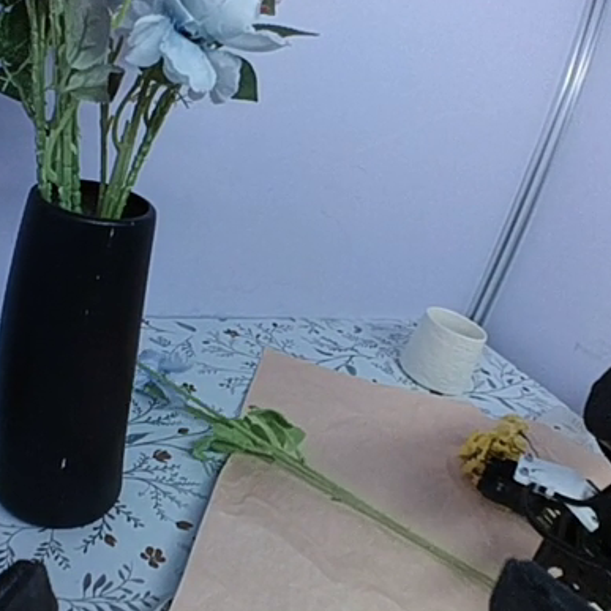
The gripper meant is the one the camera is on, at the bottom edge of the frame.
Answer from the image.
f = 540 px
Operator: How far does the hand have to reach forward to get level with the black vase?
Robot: 0.174m
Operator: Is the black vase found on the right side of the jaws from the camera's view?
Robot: No
